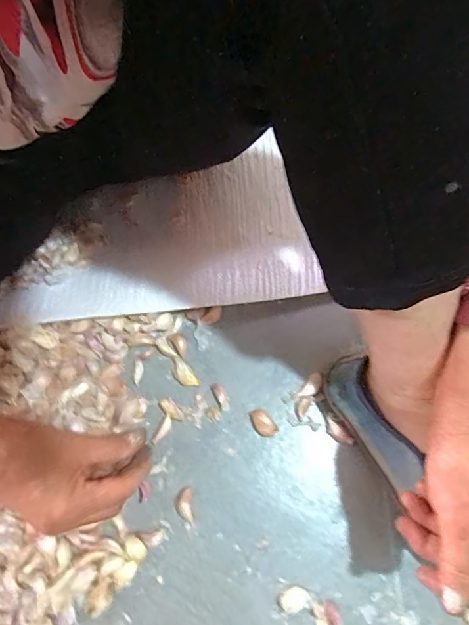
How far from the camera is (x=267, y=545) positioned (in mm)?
389

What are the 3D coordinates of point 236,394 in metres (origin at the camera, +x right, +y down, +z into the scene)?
(0.002, 0.084, 0.434)

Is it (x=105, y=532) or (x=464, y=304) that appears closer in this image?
(x=464, y=304)

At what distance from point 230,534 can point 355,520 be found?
0.387 feet

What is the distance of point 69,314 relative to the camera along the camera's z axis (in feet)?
1.40

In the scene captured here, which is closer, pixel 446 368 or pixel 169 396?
pixel 446 368

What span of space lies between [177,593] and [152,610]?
2.5 centimetres

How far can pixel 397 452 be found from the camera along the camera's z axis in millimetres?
359

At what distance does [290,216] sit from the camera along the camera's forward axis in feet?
1.58

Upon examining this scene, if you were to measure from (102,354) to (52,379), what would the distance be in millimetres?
54

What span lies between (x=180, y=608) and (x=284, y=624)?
0.306 feet

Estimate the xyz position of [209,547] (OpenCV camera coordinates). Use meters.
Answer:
(-0.023, 0.218, 0.391)

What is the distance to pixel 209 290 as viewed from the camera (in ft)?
1.46

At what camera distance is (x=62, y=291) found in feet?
1.45

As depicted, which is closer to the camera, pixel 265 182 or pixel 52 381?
pixel 52 381

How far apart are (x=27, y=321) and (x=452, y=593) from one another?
1.378ft

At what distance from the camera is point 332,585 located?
1.241 ft

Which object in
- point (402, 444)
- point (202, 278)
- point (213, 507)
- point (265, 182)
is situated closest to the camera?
point (402, 444)

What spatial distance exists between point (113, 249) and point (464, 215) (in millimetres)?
361

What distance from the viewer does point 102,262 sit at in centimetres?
46.2

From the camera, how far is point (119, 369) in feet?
1.43

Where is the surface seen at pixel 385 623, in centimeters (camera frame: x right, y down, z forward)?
(13.3, 27.5, 37.2)

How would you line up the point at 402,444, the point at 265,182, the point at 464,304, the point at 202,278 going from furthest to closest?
the point at 265,182, the point at 202,278, the point at 402,444, the point at 464,304
